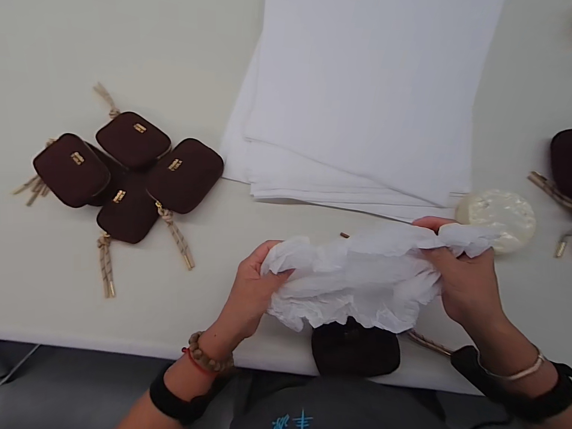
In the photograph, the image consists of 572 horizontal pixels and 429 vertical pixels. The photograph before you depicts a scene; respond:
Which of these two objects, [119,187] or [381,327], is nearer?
[381,327]

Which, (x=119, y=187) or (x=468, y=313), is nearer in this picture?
(x=468, y=313)

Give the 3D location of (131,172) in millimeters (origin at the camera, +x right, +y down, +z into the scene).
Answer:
(-245, -66, 433)

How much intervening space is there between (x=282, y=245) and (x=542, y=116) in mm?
754

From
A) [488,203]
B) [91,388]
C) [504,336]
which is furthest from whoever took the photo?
[91,388]

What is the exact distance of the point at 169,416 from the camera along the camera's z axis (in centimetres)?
31.1

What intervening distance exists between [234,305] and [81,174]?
32.3 centimetres

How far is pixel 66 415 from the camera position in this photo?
1.27m

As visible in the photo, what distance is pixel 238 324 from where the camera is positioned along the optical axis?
0.31 metres

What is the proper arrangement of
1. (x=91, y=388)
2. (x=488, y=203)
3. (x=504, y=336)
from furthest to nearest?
1. (x=91, y=388)
2. (x=488, y=203)
3. (x=504, y=336)

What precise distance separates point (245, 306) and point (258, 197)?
0.19 meters

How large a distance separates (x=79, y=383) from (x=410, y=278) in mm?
1663

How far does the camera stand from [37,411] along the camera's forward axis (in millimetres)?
1219

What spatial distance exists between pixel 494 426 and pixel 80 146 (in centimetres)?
77.6

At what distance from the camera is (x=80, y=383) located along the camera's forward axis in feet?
4.26

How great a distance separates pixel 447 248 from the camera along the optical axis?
28.5 cm

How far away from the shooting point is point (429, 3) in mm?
516

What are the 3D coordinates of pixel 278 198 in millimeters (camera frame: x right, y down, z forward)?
(-12, -26, 444)

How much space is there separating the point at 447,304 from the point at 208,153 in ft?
1.29

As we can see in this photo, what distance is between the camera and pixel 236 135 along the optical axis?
0.47 m

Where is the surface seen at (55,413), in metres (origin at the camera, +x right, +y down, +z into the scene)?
(-1.050, 0.907, 1.248)

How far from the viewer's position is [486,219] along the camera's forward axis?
39.6 centimetres

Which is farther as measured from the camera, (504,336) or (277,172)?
(277,172)
